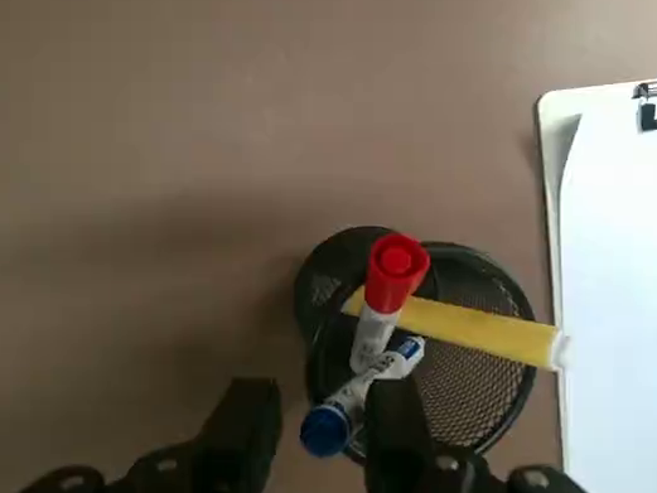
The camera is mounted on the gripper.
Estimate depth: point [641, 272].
0.294 meters
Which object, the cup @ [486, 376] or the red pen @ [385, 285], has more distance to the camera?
the cup
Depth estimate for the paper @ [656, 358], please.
0.306 meters
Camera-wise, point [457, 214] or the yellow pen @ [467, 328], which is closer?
the yellow pen @ [467, 328]
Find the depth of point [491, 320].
0.182 meters
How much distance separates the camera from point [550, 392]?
0.298 meters
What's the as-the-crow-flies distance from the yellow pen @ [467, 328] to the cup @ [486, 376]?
0.032 meters
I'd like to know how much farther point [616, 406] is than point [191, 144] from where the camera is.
0.062 meters
